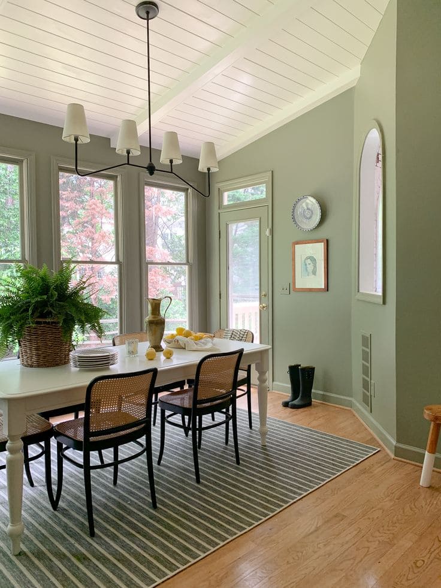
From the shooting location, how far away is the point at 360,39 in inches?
142

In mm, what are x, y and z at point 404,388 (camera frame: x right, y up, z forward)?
(1272, -656, 3092)

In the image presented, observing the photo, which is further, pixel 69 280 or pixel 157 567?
pixel 69 280

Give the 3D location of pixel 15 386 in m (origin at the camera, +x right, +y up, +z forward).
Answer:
(-1.00, -0.45, 2.17)

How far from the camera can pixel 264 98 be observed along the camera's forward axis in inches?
173

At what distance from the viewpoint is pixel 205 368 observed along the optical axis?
2.76 m

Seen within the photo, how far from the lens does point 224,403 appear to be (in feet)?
9.86

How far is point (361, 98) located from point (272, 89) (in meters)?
0.82

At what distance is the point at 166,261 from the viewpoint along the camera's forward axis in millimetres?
5230

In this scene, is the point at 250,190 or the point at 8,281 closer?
the point at 8,281

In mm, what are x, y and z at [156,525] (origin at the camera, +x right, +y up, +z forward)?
(-337, -1213, 2336)

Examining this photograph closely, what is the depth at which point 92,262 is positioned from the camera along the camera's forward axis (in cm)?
450

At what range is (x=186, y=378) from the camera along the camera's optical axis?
2.86 metres

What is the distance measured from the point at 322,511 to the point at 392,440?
989 millimetres

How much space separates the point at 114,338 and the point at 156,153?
245 centimetres

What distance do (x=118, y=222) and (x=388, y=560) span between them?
12.4ft

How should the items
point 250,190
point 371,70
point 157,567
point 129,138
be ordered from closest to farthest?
point 157,567, point 129,138, point 371,70, point 250,190

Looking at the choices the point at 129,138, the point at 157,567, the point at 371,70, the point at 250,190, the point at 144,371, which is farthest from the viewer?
the point at 250,190

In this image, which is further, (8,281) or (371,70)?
(371,70)

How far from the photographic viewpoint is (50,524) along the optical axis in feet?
7.72

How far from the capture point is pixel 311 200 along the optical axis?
4.53 meters

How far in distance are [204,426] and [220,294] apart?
6.55 ft

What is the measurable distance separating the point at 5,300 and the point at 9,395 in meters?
0.69
